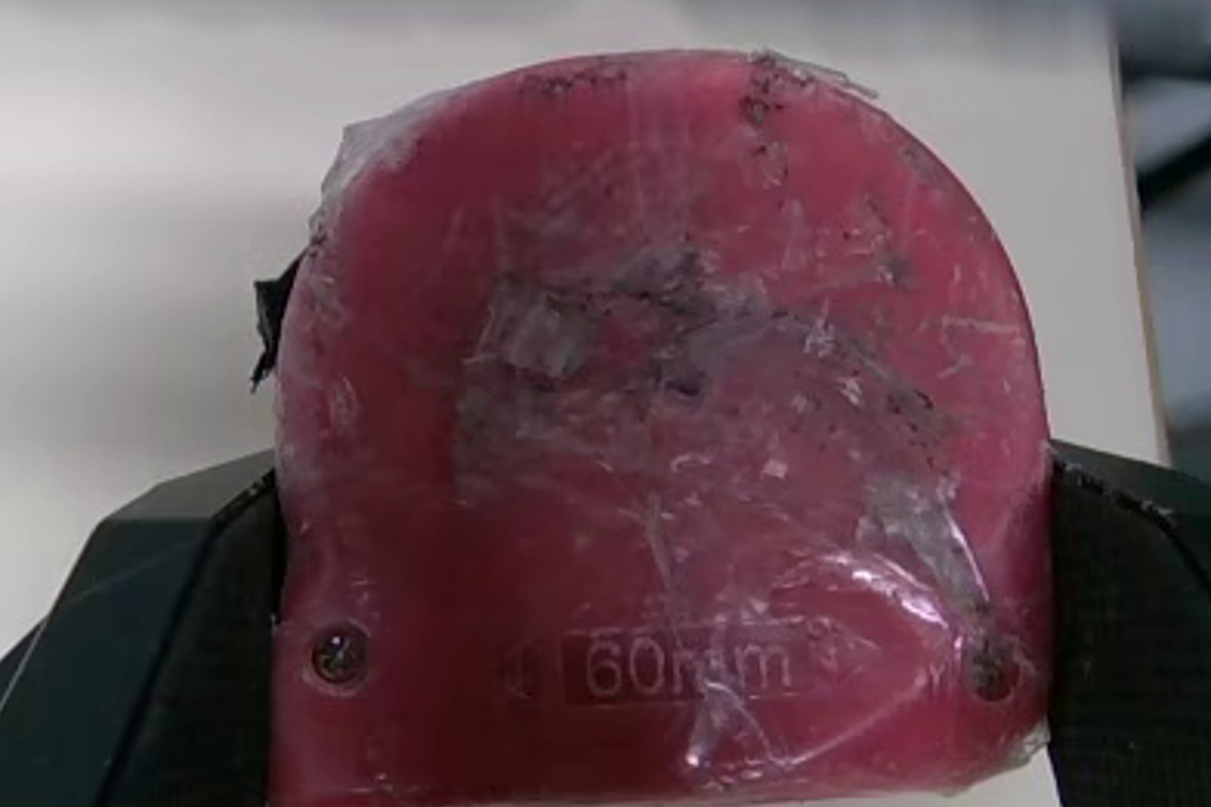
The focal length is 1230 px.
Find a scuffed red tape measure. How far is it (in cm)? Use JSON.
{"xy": [668, 434], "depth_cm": 8.6}
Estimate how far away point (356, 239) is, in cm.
9.0
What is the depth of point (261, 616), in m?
0.087
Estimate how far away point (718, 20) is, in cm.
17.9
